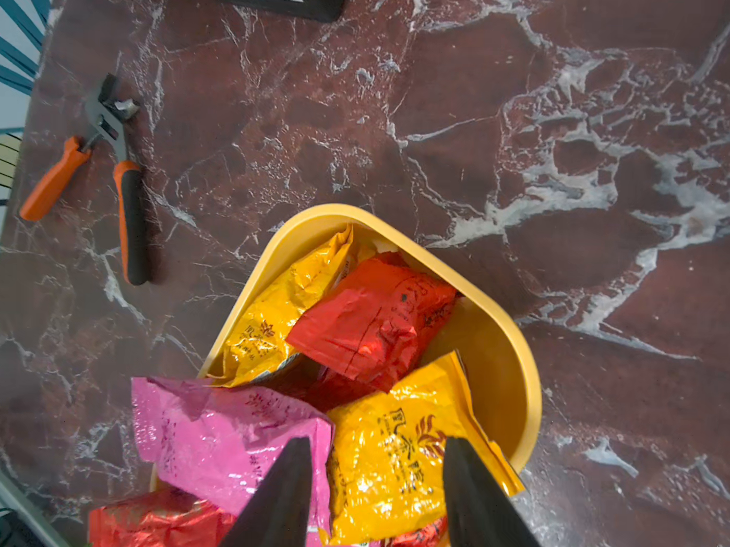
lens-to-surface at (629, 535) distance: 0.193 meters
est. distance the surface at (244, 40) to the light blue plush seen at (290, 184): Light blue plush not visible
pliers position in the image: (122, 190)
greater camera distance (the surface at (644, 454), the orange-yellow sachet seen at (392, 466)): The surface at (644, 454)
